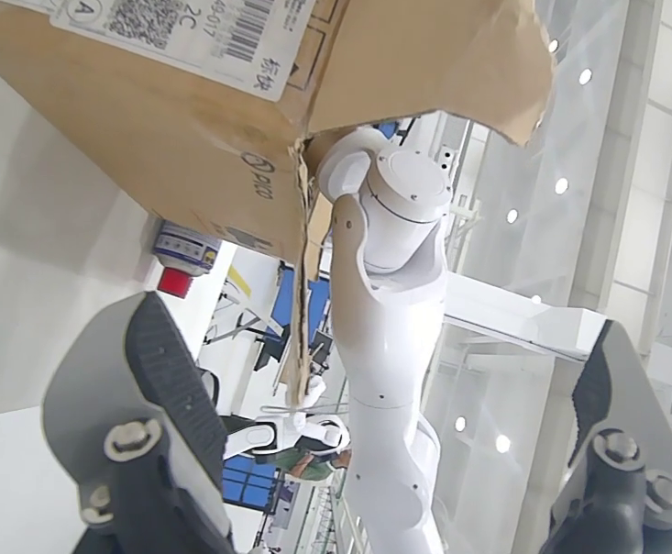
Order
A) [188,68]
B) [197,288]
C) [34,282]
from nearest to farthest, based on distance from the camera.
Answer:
[188,68] < [34,282] < [197,288]

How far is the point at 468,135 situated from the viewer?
6.645 metres

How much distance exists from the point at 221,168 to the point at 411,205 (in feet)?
0.499

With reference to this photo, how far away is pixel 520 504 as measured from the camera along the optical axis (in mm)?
5334

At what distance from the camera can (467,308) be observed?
584.1 centimetres

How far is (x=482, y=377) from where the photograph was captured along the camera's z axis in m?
6.389

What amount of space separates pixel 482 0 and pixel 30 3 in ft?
0.629

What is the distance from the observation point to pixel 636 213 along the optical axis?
508.0 centimetres

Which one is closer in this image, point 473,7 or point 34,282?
point 473,7

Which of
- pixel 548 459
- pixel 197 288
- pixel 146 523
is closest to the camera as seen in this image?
pixel 146 523

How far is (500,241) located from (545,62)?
6862mm

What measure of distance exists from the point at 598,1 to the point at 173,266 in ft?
24.824

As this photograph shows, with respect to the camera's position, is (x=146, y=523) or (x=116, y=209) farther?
(x=116, y=209)

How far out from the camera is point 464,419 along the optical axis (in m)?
6.420

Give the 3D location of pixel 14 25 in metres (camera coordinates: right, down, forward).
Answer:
(-0.139, -0.108, 0.203)

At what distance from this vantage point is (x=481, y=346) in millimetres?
6648

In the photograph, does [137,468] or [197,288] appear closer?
[137,468]

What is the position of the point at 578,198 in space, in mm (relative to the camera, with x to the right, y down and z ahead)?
(3261, -1069, 5631)

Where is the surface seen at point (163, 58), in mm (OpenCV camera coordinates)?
(-76, -96, 206)

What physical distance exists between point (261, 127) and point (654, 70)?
266.86 inches

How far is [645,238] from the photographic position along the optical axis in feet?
16.642

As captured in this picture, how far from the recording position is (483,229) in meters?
6.680

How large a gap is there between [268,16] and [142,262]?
1.190 feet
